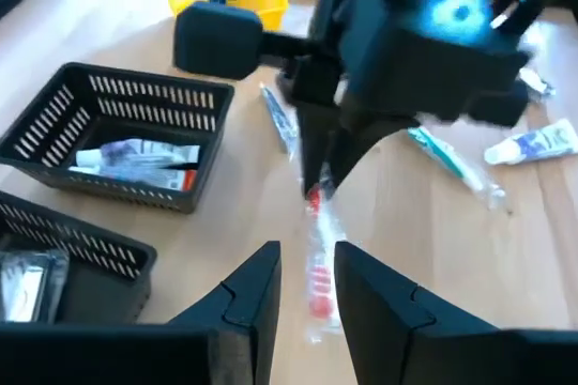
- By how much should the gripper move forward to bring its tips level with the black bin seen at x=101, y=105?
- 23.7 cm
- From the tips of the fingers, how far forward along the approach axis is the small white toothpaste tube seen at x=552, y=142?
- 21.4 cm
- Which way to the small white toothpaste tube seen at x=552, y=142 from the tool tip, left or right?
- Right
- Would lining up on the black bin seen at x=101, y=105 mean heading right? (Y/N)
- N
